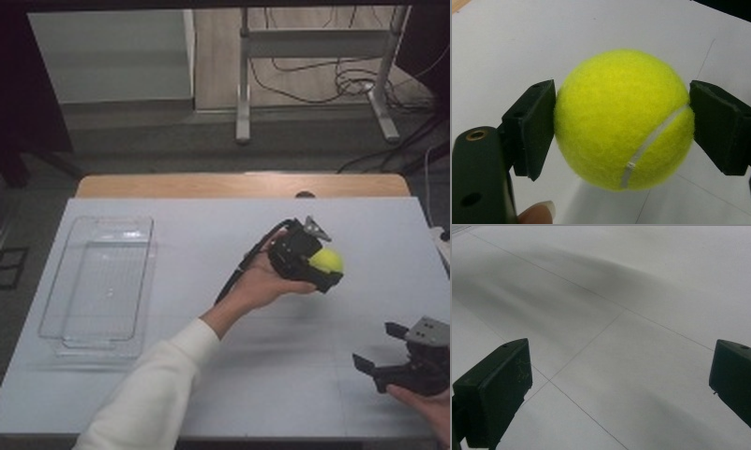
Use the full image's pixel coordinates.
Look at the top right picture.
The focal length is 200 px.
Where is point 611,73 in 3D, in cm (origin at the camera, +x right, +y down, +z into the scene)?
(0.3, -1.3, 6.9)

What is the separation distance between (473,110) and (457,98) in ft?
0.079

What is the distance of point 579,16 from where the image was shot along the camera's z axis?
26.8 centimetres

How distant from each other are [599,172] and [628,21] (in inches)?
9.70

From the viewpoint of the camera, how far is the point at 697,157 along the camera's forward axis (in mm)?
190

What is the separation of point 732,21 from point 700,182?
238 millimetres

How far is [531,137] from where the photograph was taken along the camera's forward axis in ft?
0.251

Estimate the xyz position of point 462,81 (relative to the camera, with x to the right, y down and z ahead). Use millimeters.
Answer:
(-145, -32, 216)

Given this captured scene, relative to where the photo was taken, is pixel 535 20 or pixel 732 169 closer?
pixel 732 169

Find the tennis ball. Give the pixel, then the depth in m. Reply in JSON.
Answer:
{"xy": [623, 119], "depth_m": 0.063}

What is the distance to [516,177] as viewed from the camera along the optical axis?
0.174 metres

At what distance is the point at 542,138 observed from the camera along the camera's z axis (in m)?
0.089

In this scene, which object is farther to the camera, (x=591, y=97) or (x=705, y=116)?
(x=705, y=116)

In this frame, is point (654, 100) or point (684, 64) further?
point (684, 64)

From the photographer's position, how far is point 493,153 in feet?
0.215

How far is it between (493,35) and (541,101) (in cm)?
20.9

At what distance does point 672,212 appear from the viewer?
168mm

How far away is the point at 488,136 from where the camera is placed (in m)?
0.074
